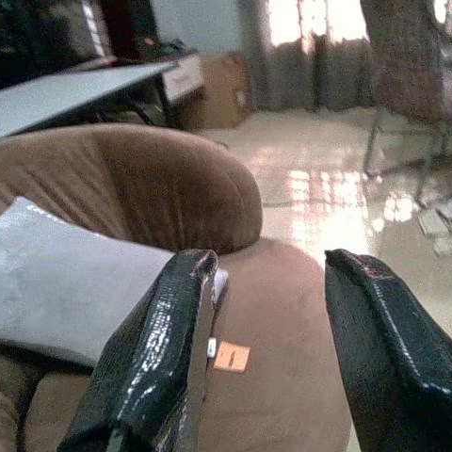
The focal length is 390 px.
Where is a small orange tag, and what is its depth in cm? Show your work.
Position in the image: (232, 356)
Edge pixels: (218, 354), (247, 361)
Size in pixels = sqrt((247 - 218)^2 + (361 - 354)^2) = 30 px
Real size: about 4.6 cm
Distance = focal length * real size / size in pixels = 390 * 4.6 / 30 = 59.8 cm
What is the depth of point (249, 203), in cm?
85.5
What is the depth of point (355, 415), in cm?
7.8
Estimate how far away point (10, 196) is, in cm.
70.2
